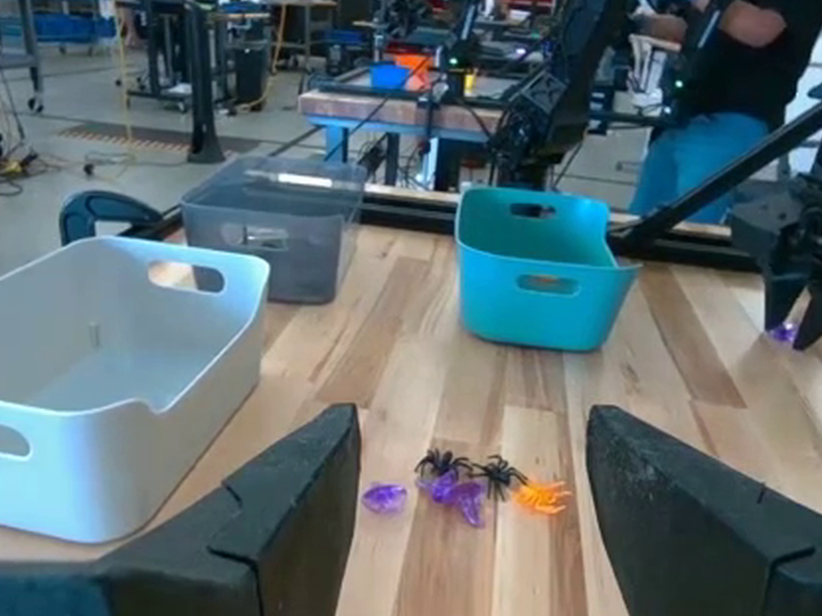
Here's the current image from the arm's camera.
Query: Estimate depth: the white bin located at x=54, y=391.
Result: ~0.405 metres.
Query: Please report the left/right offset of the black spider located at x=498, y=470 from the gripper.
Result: 0.034 metres right.
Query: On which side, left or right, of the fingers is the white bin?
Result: Left.
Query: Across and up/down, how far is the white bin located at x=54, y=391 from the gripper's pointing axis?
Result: 0.245 metres left and 0.121 metres down.
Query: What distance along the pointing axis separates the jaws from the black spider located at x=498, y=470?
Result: ~0.226 metres.
